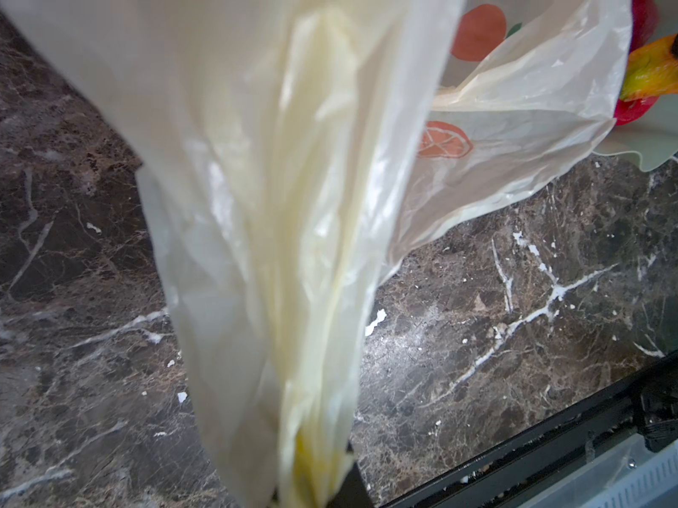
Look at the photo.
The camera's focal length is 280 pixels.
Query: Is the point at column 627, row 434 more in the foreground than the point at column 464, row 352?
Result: nope
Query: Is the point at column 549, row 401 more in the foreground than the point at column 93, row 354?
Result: nope
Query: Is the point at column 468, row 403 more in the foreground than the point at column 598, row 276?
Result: yep
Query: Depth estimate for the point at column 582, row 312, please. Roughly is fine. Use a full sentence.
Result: Along the camera's viewing axis, the point at column 582, row 312 is 33 cm out.
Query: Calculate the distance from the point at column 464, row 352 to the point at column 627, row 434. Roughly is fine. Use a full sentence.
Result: As the crow flies, the point at column 464, row 352 to the point at column 627, row 434 is 23 cm.
